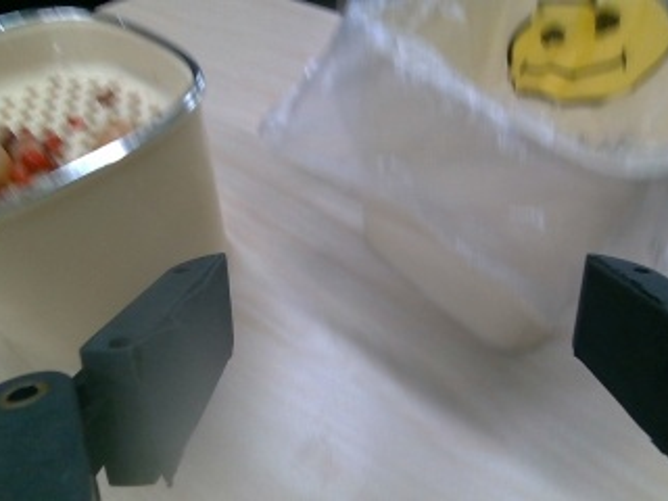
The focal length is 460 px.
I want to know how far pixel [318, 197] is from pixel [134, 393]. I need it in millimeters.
Going straight from pixel [318, 197] to pixel [134, 393] covers 293 millimeters.
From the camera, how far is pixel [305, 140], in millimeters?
In camera coordinates, pixel [305, 140] has a depth of 231 millimeters.
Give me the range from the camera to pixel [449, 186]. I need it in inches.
Pixel [449, 186] has a depth from the camera of 7.4 inches.
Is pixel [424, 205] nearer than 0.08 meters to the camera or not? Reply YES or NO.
NO
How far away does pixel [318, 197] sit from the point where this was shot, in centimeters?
In this image, the depth of pixel [318, 197] is roughly 35.3 centimeters.
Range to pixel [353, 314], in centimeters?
From the viewpoint of this photo, pixel [353, 314] is 28.6 centimeters away.
